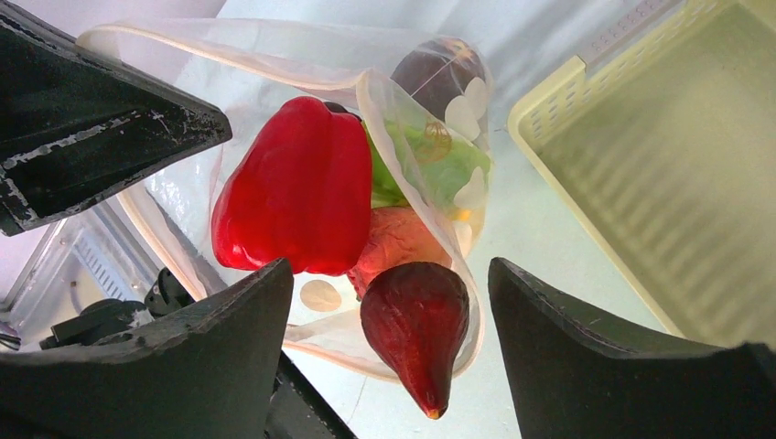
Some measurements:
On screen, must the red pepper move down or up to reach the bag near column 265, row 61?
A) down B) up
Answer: B) up
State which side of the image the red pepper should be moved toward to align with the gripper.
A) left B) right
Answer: B) right
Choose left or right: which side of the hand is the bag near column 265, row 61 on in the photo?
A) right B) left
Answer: B) left
